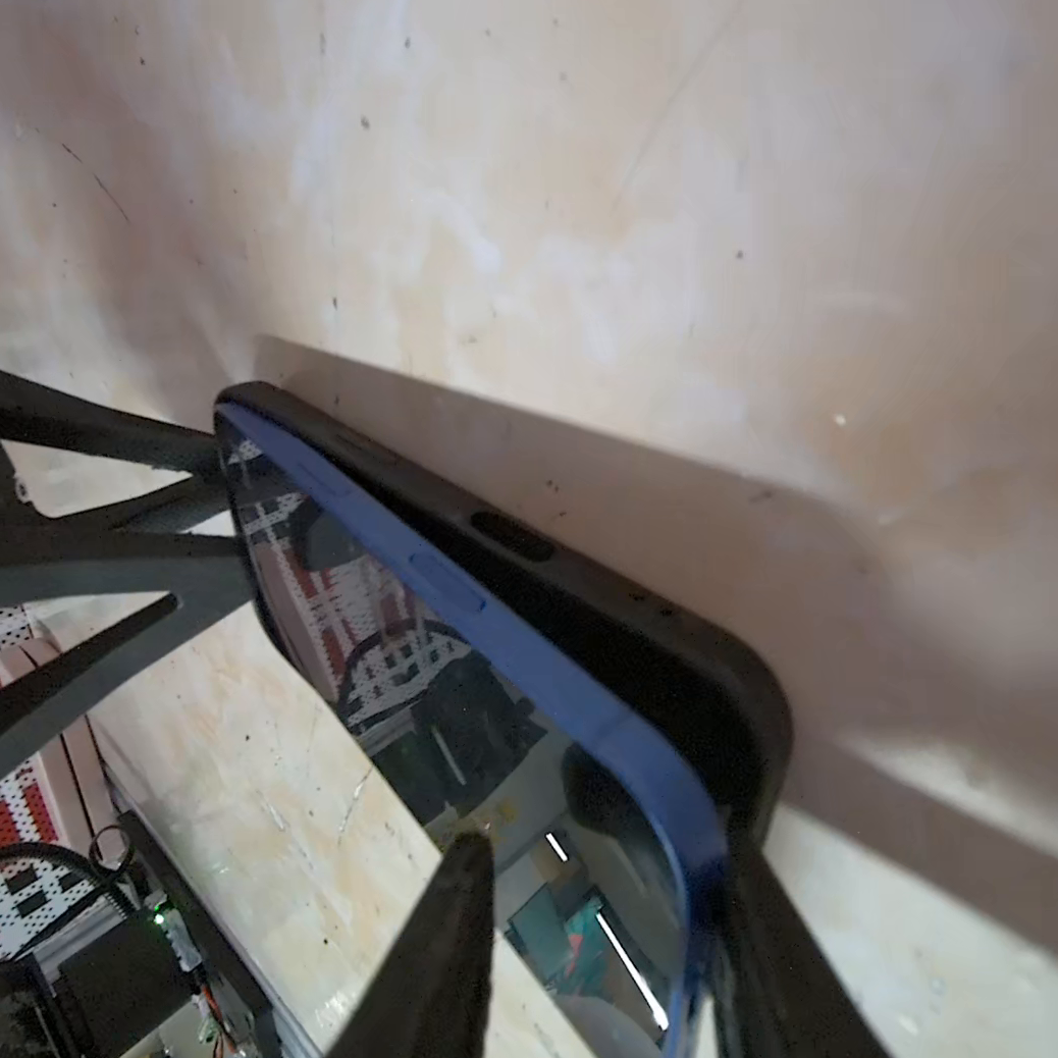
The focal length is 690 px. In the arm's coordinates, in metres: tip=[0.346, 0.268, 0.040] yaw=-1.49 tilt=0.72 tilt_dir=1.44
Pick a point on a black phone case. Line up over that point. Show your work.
Black phone case: pixel (663, 656)
Going straight down, the gripper lands at: (612, 864)
Error right in the picture ~ 0.001 m
Error up in the picture ~ 0.027 m
Picture right, in the arm's axes = (cos(yaw), sin(yaw)) = (cos(-1.49), sin(-1.49)) = (0.081, -0.997)
Picture up, in the arm's axes = (-sin(yaw), cos(yaw)) = (0.997, 0.081)
Move = error right * picture right + error up * picture up = 0.001 * (0.081, -0.997) + 0.027 * (0.997, 0.081) = (0.027, 0.001) m
New position = tip + move = (0.346, 0.268) + (0.027, 0.001) = (0.373, 0.269) m
Length of the move = sqrt(0.027**2 + 0.001**2) = 0.027 m
Lined up to begin with (within 0.02 m)? 0.027 >= 0.02, so no
